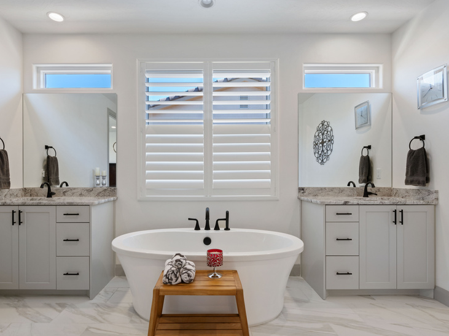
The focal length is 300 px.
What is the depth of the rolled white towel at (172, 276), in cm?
179.4
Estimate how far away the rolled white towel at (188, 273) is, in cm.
182.0
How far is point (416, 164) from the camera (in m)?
2.633
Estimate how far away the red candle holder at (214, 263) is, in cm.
197.3
